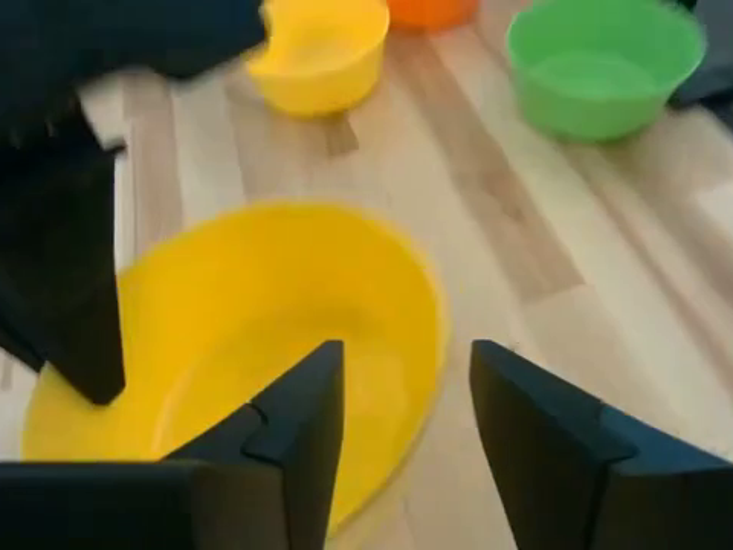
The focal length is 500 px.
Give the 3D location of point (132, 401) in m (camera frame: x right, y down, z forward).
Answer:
(-0.085, 0.046, 0.177)

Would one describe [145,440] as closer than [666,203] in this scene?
Yes

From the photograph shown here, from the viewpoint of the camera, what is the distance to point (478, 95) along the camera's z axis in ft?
1.25

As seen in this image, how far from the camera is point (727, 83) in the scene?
34.6cm

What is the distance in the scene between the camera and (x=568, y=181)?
32.4 centimetres

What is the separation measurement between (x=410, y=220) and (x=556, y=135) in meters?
0.12

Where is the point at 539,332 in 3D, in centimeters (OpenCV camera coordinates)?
(9.4, 3.1, 26.8)

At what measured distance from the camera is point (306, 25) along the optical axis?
16.35 inches

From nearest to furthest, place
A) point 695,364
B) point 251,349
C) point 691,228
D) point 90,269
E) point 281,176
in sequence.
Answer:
point 90,269, point 251,349, point 695,364, point 691,228, point 281,176

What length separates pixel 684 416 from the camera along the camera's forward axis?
236 mm

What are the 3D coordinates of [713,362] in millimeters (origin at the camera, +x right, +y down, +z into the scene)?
(176, 44, 248)

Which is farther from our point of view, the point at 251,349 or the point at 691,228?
the point at 691,228

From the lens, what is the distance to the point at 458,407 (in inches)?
9.91

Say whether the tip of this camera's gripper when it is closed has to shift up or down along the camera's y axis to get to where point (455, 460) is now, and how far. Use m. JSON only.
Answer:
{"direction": "down", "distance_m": 0.070}

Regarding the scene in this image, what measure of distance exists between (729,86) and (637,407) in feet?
0.83

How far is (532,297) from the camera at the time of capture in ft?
0.92

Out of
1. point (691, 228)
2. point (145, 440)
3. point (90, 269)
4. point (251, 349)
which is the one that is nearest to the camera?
point (90, 269)

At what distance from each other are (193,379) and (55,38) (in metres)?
0.13

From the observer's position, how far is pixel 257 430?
6.6 centimetres

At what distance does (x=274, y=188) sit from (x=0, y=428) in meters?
0.22

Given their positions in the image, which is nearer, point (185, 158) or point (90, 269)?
point (90, 269)

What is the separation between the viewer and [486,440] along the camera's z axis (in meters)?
0.10

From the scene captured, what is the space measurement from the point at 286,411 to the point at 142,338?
5.19 inches

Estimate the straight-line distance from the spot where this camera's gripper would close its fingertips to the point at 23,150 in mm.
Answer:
114

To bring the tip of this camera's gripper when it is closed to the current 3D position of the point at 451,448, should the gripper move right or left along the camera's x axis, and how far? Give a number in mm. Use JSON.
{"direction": "right", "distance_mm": 32}

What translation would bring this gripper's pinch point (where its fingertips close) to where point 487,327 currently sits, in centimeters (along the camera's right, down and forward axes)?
(5.7, 0.9, 16.4)
